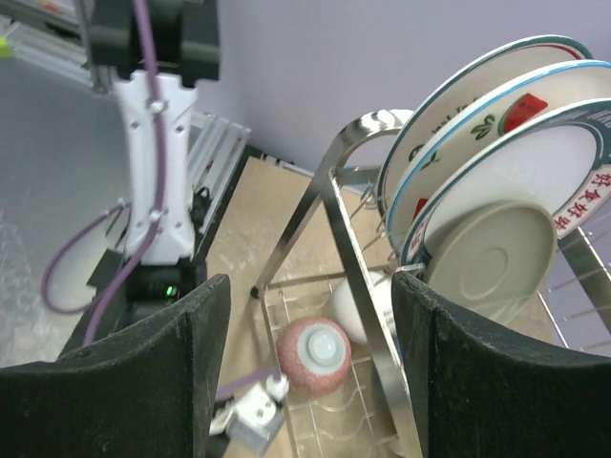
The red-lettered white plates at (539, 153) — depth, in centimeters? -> 26.7 cm
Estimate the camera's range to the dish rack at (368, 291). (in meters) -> 0.275 m
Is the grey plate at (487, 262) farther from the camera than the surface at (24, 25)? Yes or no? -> No
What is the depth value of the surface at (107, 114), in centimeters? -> 71.3 cm
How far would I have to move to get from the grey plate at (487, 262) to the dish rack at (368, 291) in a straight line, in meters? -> 0.123 m
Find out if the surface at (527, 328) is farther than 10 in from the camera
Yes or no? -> Yes
